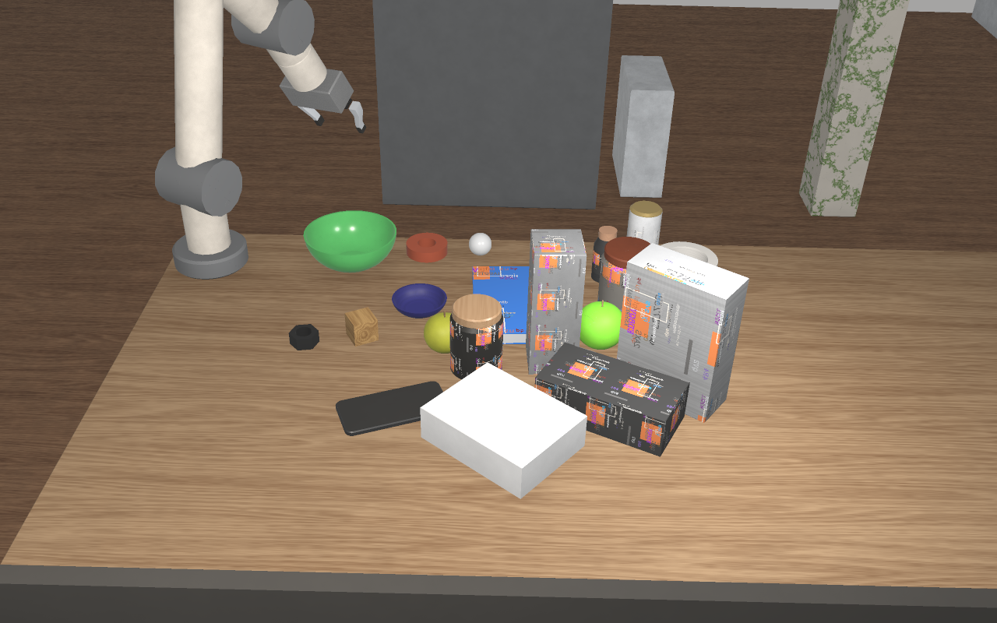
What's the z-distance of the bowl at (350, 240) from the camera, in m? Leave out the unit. 1.73
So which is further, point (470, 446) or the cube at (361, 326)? cube at (361, 326)
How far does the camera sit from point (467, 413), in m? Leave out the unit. 1.28
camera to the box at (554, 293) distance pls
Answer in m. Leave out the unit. 1.36
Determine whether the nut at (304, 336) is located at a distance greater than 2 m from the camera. No
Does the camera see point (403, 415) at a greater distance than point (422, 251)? No
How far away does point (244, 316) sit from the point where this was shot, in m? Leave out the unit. 1.55
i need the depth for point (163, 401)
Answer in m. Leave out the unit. 1.37
